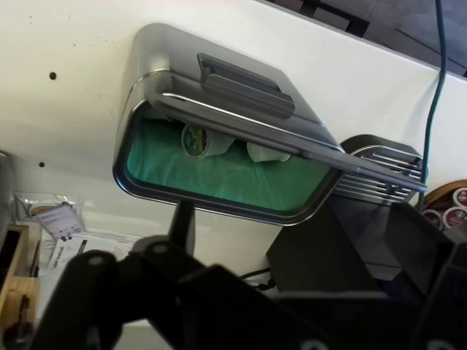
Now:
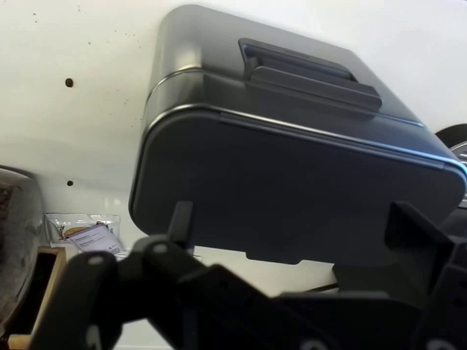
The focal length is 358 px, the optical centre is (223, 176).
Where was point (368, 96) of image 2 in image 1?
[286, 101]
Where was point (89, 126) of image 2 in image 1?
[66, 115]
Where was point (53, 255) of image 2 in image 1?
[18, 233]
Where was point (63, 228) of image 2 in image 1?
[30, 206]
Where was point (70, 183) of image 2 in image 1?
[41, 164]
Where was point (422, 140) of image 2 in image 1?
[322, 135]
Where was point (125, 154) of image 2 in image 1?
[95, 141]
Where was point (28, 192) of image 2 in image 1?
[5, 169]
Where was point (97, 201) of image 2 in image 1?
[65, 183]
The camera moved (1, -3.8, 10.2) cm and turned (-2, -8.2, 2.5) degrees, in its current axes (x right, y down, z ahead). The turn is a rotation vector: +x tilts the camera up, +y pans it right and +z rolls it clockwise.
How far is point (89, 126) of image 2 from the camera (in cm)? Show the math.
Same point in image 1: (66, 115)
Lens distortion: small
With the camera's turn undone = (66, 115) rotated by (2, 8.2, -2.5) degrees = (120, 111)
Parallax in x = 120 - 89 = 31 px
Pixels from centre = 120 - 223 = -103 px
Depth = (focal length * move right - pixels from centre * move ahead) / parallax = (358 * 1 - (-103) * 10.2) / 31 = (358 - (-1050.6)) / 31 = 1408.6 / 31 = 45.4 cm
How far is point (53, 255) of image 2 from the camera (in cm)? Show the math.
Same point in image 1: (18, 233)
Lens distortion: small
With the camera's turn undone = (18, 233) rotated by (2, 8.2, -2.5) degrees = (84, 224)
Parallax in x = 84 - 53 = 31 px
Pixels from centre = 84 - 223 = -139 px
Depth = (focal length * move right - pixels from centre * move ahead) / parallax = (358 * 1 - (-139) * 10.2) / 31 = (358 - (-1417.8)) / 31 = 1775.8 / 31 = 57.3 cm
